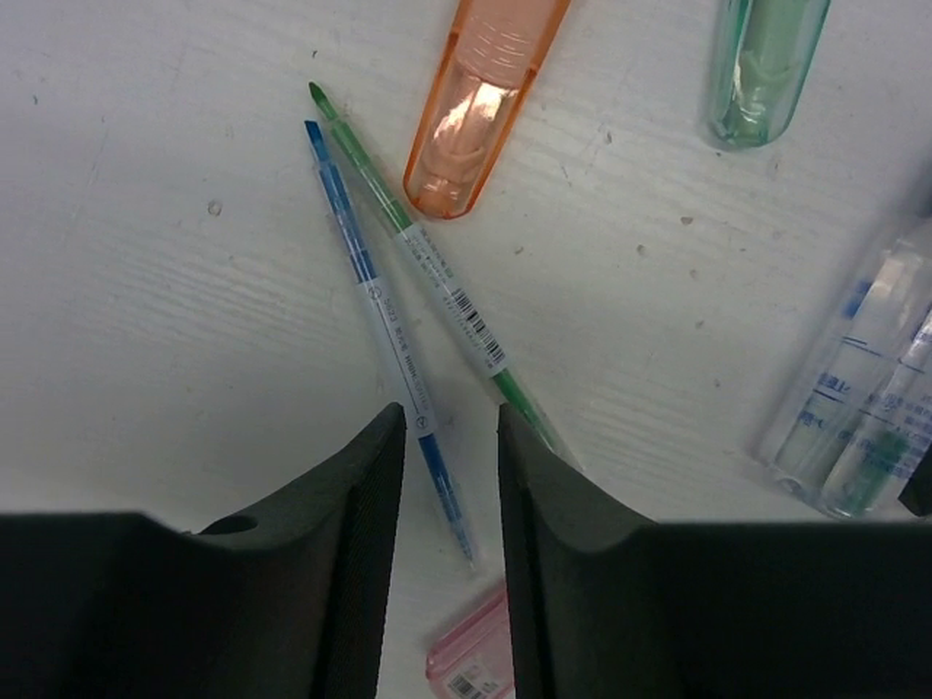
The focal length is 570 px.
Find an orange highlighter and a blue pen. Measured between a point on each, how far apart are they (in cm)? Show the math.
Orange highlighter: at (500, 40), depth ≈ 14.1 cm
Blue pen: at (389, 334), depth ≈ 16.5 cm
Difference in the image plane ≈ 7.9 cm
Depth difference = 16.5 - 14.1 = 2.4 cm
Total distance = √(difference in the image plane² + depth difference²) = √(7.9² + 2.4²) = 8.3 cm
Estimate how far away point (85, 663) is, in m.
0.033
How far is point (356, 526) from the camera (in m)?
0.089
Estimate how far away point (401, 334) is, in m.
0.166
